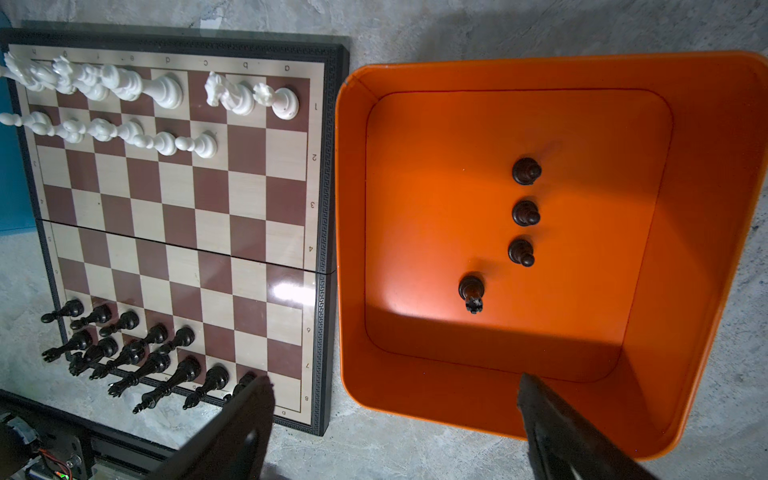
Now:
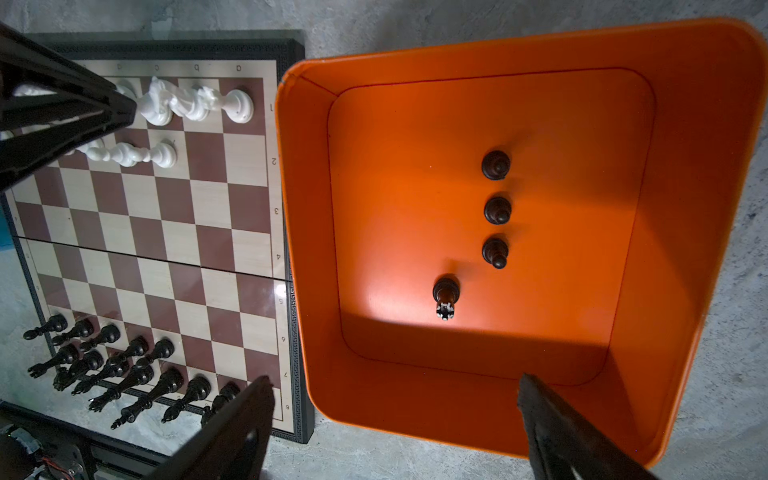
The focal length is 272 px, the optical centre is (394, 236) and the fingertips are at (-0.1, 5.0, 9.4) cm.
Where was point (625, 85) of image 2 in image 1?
[646, 104]
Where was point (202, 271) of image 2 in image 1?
[232, 260]
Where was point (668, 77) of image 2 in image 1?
[685, 99]
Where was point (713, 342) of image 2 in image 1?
[718, 343]
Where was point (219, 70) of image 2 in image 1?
[268, 69]
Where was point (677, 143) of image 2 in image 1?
[694, 158]
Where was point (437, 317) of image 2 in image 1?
[461, 312]
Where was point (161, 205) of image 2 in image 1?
[196, 194]
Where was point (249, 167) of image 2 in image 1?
[288, 162]
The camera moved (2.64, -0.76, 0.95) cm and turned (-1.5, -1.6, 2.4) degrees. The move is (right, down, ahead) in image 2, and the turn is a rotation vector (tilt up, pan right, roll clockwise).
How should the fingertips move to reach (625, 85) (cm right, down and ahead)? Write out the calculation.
In image 1: (646, 104)
Lens distortion: small
Without the rotation = (646, 104) rotated by (1.5, 1.6, -2.4) degrees = (658, 80)
Shift in x = 658 − 625 = 33 px
Pixels from centre = 658 − 394 = 264 px
Depth = (focal length × move right − pixels from centre × move ahead) ÷ shift = (272 × 2.64 − 264 × 0.95) ÷ 33 = (718.08 − 250.8) ÷ 33 = 467.28 ÷ 33 = 14.2 cm
Right of the camera ≈ 12.1 cm
Down from the camera ≈ -7.5 cm
Offset = (right, down, depth) − fingertips = (12.1, -7.5, 14.2) − (-0.1, 5.0, 9.4) = (12.2, -12.5, 4.8) cm
Between the fingers? no
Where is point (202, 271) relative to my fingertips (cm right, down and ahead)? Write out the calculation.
In image 1: (232, 260)
Lens distortion: small
Without the rotation = (232, 260) rotated by (1.5, 1.6, -2.4) degrees = (243, 259)
Shift in x = 243 − 202 = 41 px
Pixels from centre = 243 − 394 = -151 px
Depth = (focal length × move right − pixels from centre × move ahead) ÷ shift = (272 × 2.64 − (-151) × 0.95) ÷ 41 = (718.08 − (-143.45)) ÷ 41 = 861.53 ÷ 41 = 21.0 cm
Right of the camera ≈ -15.0 cm
Down from the camera ≈ 2.5 cm
Offset = (right, down, depth) − fingertips = (-15.0, 2.5, 21.0) − (-0.1, 5.0, 9.4) = (-14.9, -2.5, 11.6) cm
Between the fingers? no
